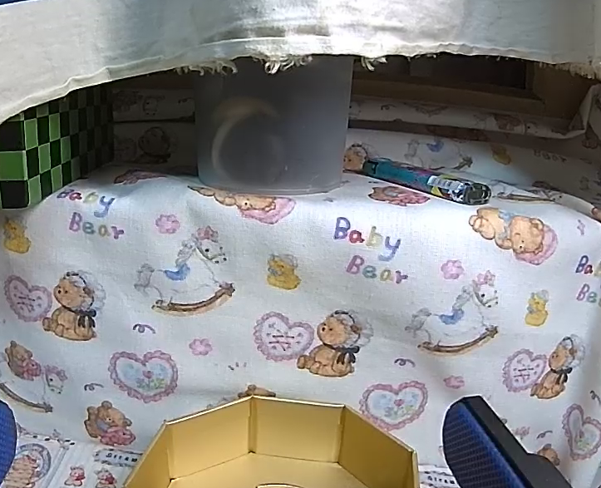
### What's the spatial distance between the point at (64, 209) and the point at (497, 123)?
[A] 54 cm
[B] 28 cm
[B] 28 cm

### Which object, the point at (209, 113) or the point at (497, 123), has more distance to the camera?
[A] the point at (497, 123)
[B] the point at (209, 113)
[A] the point at (497, 123)

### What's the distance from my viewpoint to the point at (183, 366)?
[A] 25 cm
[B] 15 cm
[A] 25 cm

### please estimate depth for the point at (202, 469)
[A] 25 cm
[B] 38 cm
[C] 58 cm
[A] 25 cm

